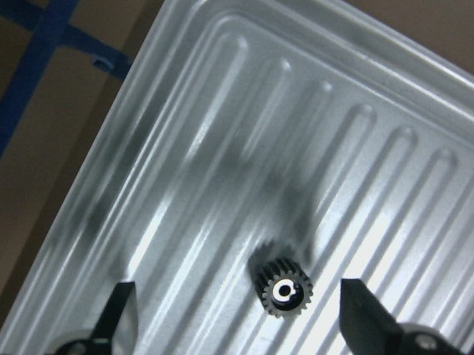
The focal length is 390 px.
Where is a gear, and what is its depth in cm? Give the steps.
Position in the image: (283, 284)
Endpoints: (261, 298), (307, 277)
Size in pixels = √((307 - 261)² + (298 - 277)²) = 51 px
Physical size ≈ 2.1 cm
Depth = focal length · physical size / size in pixels = 390 · 2.1 / 51 = 16.1 cm
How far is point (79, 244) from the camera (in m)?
0.158
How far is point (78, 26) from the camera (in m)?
0.152
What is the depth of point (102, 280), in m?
0.160
